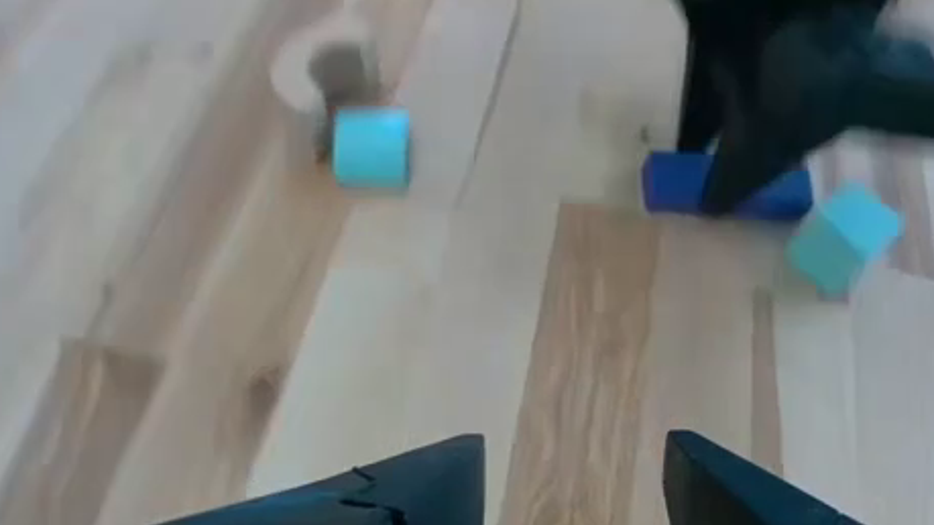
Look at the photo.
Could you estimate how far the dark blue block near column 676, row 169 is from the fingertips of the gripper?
22.5 centimetres
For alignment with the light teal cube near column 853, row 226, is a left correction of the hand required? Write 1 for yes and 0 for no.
0
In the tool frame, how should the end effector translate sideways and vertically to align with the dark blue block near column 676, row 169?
right 6.3 centimetres, then up 2.9 centimetres
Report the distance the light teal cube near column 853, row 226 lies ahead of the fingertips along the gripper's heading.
17.3 centimetres
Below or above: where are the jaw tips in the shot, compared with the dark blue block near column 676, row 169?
below
